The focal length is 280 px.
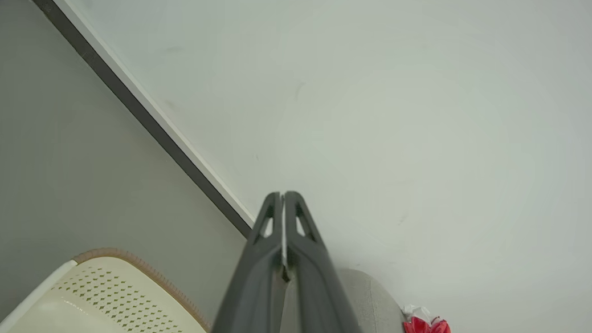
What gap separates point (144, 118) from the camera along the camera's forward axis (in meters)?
0.66

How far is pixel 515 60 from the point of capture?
535mm

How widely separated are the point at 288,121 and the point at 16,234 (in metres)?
0.52

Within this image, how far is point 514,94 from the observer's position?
1.858 feet

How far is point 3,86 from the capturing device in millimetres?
427

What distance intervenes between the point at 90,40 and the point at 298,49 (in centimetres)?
44.0

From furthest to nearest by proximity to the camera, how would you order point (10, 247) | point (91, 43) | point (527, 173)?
point (527, 173)
point (91, 43)
point (10, 247)

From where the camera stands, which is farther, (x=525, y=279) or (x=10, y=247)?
(x=525, y=279)

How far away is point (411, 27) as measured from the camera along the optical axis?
523 millimetres

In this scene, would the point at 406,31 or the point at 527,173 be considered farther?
the point at 527,173

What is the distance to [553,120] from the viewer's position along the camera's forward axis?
58.5 centimetres

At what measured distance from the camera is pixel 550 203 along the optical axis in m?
0.69

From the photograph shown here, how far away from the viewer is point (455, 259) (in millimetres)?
817

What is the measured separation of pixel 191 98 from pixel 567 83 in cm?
75.1

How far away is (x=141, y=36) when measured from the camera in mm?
564

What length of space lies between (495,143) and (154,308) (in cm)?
73.2

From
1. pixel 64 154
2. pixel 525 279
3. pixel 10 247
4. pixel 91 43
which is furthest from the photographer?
pixel 525 279

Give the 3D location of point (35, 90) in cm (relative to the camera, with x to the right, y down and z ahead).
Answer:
(-48.0, -14.2, 47.4)

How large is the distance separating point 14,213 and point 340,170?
62.0 cm

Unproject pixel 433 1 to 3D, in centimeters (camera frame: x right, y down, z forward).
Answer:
(23.5, -28.3, 49.8)

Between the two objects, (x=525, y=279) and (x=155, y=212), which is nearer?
(x=155, y=212)

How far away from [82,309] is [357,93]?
0.62 meters

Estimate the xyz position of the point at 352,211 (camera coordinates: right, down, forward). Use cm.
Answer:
(15.1, 12.1, 75.9)
